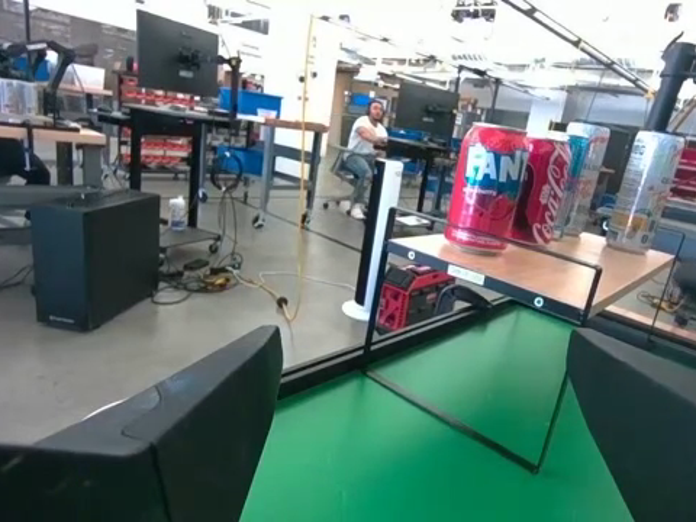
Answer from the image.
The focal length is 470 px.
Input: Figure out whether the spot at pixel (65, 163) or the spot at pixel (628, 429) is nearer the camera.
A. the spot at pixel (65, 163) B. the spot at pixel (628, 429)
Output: B.
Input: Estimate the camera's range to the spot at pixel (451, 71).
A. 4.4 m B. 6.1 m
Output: A.
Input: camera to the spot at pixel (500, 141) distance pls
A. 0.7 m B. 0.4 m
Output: B.
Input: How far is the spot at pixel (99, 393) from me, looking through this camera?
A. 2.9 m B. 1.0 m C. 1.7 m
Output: C.
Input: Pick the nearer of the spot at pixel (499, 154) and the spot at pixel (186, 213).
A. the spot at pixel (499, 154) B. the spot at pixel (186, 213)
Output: A.
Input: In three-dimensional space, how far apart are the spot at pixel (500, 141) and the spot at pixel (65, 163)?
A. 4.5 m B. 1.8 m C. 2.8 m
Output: C.
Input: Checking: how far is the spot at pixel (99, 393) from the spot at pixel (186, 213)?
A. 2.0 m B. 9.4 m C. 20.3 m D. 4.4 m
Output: A.
